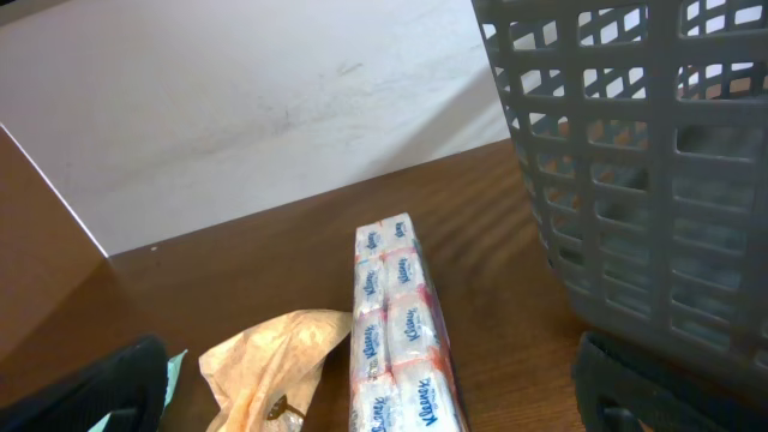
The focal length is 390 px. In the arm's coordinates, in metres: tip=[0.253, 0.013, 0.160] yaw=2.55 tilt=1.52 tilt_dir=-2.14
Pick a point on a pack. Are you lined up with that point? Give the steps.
Pack: at (402, 324)
Where the gripper would land, going straight down: below the picture
Offset right in the picture ≈ -0.019 m
Offset up in the picture ≈ 0.114 m
Picture right, in the arm's axes = (cos(yaw), sin(yaw)) = (cos(2.55), sin(2.55)) = (-0.830, 0.558)
Picture up, in the arm's axes = (-sin(yaw), cos(yaw)) = (-0.558, -0.830)
Move = offset right * picture right + offset up * picture up = -0.019 * (-0.830, 0.558) + 0.114 * (-0.558, -0.830) = (-0.048, -0.105) m
Goal = tip + move = (0.253, 0.013) + (-0.048, -0.105) = (0.205, -0.092) m
Distance to move = sqrt((-0.048)^2 + (-0.105)^2) = 0.115 m
Lined up (within 0.02 m)? 0.115 >= 0.02, so no
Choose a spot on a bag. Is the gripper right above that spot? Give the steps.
Bag: at (270, 367)
Where the gripper would land, going straight down: below the picture
Offset right in the picture ≈ -0.132 m
Offset up in the picture ≈ 0.133 m
Picture right, in the arm's axes = (cos(yaw), sin(yaw)) = (cos(2.55), sin(2.55)) = (-0.830, 0.558)
Picture up, in the arm's axes = (-sin(yaw), cos(yaw)) = (-0.558, -0.830)
Move = offset right * picture right + offset up * picture up = -0.132 * (-0.830, 0.558) + 0.133 * (-0.558, -0.830) = (0.035, -0.184) m
Goal = tip + move = (0.253, 0.013) + (0.035, -0.184) = (0.288, -0.171) m
Distance to move = sqrt(0.035^2 + (-0.184)^2) = 0.187 m
Lined up (within 0.02 m)? 0.187 >= 0.02, so no
